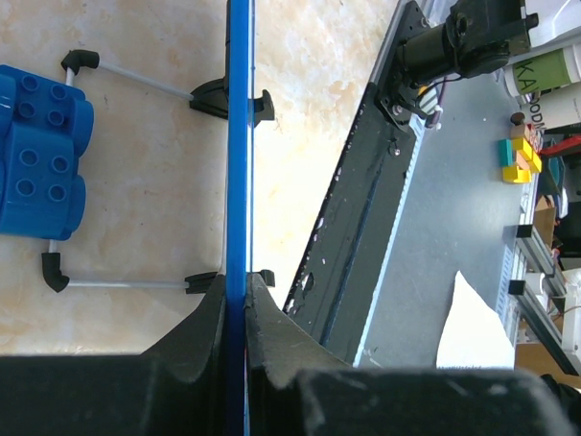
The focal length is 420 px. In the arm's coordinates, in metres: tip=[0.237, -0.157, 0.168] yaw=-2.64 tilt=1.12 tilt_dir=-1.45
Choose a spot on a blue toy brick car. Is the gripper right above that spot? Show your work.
Blue toy brick car: pixel (26, 197)
Going straight down, the gripper lands at: (93, 282)
Gap right in the image ~ -0.050 m
Gap up in the image ~ 0.044 m
Image right, in the arm's axes = (cos(yaw), sin(yaw)) = (cos(-2.64), sin(-2.64)) = (-0.877, -0.481)
Image up, in the arm's axes = (-sin(yaw), cos(yaw)) = (0.481, -0.877)
Move = gap right * image right + gap up * image up = -0.050 * (-0.877, -0.481) + 0.044 * (0.481, -0.877) = (0.065, -0.015) m
Target = tip + move = (0.237, -0.157) + (0.065, -0.015) = (0.302, -0.172) m
Length of the move = sqrt(0.065**2 + (-0.015)**2) = 0.067 m
Lined up (within 0.02 m)? 0.067 >= 0.02, so no
